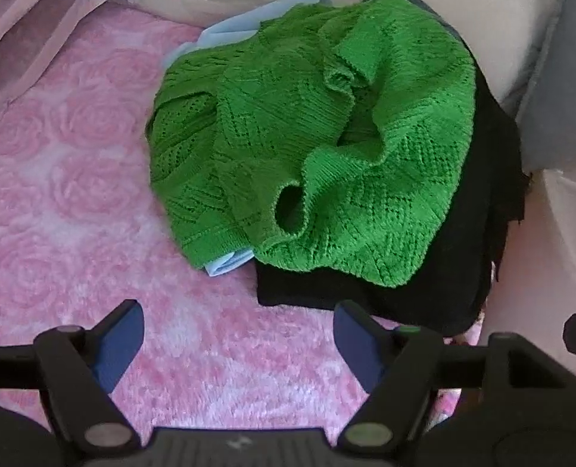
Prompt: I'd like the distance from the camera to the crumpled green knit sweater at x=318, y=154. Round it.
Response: I'd say 15 inches.

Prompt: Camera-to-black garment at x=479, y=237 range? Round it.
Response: I'd say 17 inches.

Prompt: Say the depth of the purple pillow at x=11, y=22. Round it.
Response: Its depth is about 20 inches.

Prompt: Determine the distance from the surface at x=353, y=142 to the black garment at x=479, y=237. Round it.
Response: Straight line: 7 inches.

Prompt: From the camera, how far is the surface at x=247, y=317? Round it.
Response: Depth: 19 inches.

